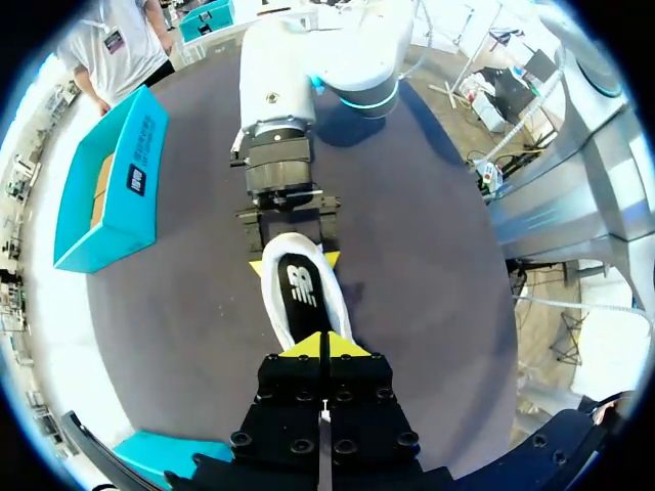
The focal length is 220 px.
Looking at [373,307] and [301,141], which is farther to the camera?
[373,307]

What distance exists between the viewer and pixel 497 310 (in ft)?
1.04

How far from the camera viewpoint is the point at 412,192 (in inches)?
13.81

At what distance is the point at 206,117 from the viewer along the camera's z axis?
37.4cm

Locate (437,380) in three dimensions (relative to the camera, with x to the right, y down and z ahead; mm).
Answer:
(197, 228, 294)

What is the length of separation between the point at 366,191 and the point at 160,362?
0.50 metres

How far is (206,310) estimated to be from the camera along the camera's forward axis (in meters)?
0.30

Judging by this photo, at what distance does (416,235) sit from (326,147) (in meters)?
0.22

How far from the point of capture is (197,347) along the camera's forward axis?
29.3 centimetres

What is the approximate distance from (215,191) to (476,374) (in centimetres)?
60.5

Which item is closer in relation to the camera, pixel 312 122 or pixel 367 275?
pixel 312 122

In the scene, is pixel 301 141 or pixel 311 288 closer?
pixel 301 141

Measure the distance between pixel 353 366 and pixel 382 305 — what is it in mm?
249

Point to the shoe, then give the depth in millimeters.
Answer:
(302,297), 282 millimeters

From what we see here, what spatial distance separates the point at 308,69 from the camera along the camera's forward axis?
0.20m

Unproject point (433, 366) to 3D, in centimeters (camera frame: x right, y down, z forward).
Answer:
(18.4, 19.9, 29.9)

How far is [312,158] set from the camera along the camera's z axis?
35.6 cm

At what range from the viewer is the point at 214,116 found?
0.37 metres
